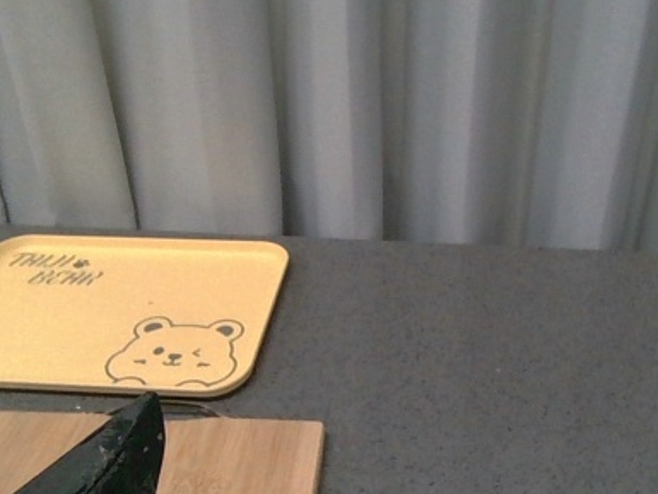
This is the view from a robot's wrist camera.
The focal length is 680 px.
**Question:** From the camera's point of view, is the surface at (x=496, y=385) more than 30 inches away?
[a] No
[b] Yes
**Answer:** [a]

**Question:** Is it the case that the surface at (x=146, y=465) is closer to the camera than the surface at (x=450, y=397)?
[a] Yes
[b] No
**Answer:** [a]

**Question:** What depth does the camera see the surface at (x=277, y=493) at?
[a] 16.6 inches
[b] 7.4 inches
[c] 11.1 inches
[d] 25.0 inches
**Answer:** [a]

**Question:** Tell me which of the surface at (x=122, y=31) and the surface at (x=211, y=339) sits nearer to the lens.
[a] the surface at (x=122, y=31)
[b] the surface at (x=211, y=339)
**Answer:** [b]

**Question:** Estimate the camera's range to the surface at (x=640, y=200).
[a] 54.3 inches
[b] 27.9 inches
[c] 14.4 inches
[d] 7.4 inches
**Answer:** [b]

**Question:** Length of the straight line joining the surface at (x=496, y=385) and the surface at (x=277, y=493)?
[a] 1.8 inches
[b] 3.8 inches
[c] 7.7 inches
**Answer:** [c]

